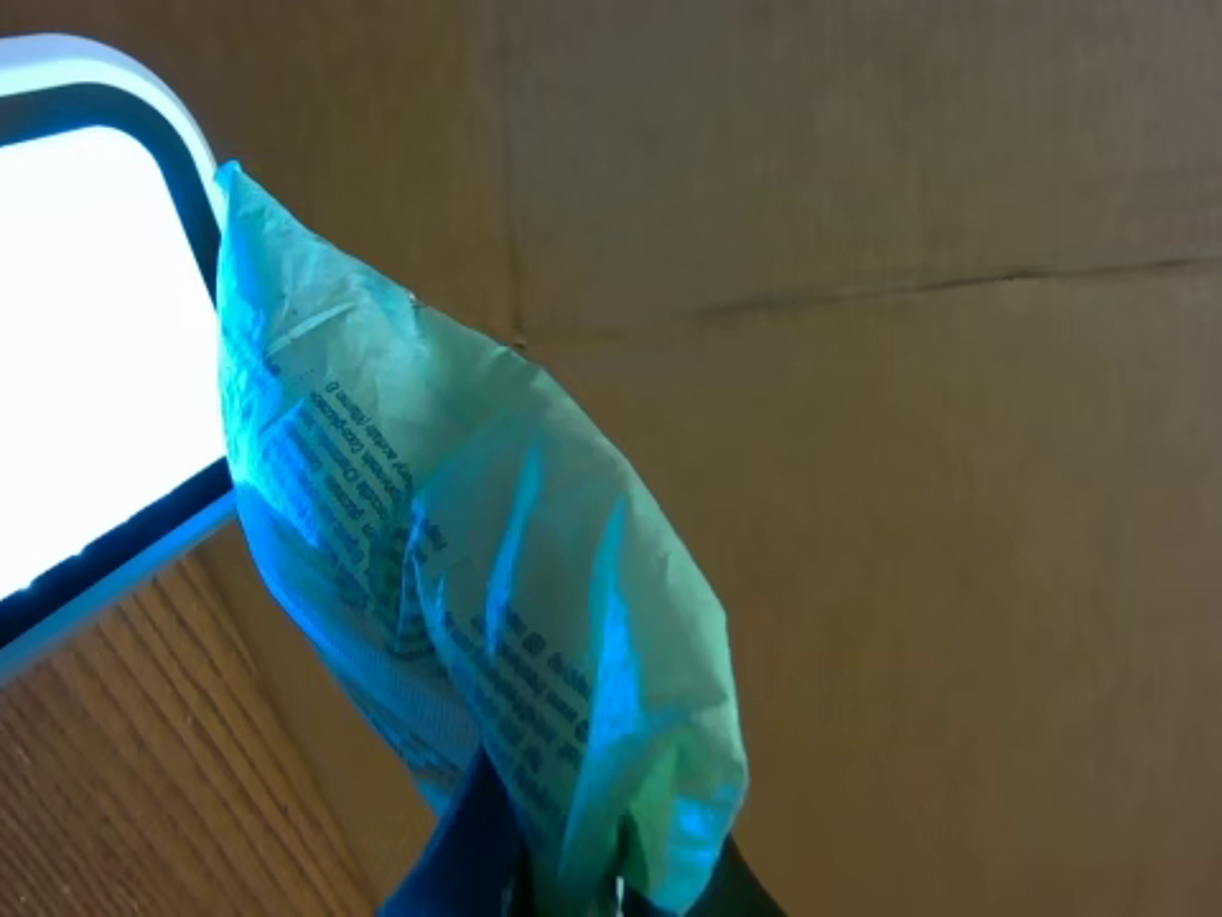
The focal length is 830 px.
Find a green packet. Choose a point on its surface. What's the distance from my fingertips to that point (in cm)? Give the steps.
Where the fingertips would meet: at (578, 758), depth ≈ 9.5 cm
Green packet: at (472, 559), depth ≈ 7.7 cm
Forward = object depth − fingertip depth = 7.7 − 9.5 = -1.8 cm
Right of the fingertips ≈ -1.0 cm
Down from the fingertips ≈ -2.5 cm
Total distance = √(forward² + right² + down²) = √((-1.8)² + (-1.0)² + (-2.5)²) = 3.2 cm
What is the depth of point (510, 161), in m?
0.204
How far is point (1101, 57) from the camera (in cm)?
17.2
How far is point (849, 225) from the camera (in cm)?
19.8
